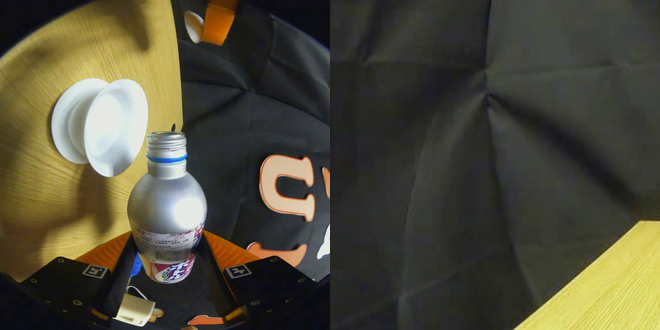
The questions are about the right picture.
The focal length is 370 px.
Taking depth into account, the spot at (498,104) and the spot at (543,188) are 201 mm apart.
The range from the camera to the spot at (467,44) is 631 mm.
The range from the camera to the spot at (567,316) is 336 mm.
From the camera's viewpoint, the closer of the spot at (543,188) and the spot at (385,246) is the spot at (385,246).
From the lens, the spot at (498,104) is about 690 mm away.
